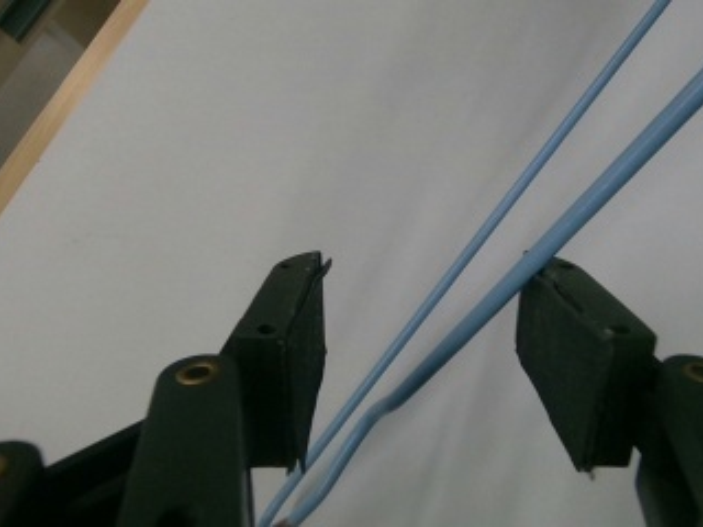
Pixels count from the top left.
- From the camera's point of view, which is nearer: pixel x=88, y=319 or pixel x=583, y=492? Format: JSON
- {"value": "pixel x=583, y=492"}
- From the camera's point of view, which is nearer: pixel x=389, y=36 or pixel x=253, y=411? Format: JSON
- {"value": "pixel x=253, y=411"}
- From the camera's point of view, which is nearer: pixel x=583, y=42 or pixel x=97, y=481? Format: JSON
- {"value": "pixel x=97, y=481"}
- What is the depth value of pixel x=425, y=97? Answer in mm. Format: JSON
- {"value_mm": 239}
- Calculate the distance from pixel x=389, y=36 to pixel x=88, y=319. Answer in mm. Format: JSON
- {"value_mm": 231}
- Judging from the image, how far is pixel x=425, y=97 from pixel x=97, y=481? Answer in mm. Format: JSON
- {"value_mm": 219}
